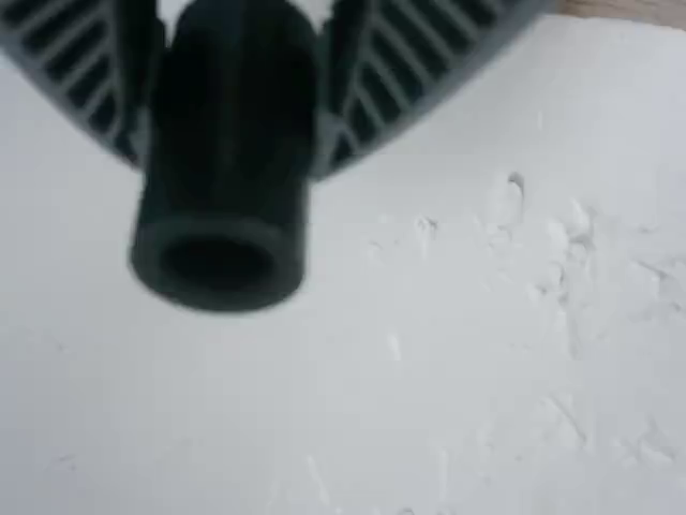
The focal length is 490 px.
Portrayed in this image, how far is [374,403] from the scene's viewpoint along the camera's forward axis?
9.38 inches

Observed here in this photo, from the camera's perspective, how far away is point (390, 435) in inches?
9.45

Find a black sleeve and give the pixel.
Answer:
(220, 248)

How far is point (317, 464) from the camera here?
236 millimetres

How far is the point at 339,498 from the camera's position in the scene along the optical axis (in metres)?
0.237

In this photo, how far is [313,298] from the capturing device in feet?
0.762

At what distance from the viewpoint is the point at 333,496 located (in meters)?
0.237

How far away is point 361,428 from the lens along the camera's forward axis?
0.781ft

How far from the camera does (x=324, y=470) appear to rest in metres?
0.236
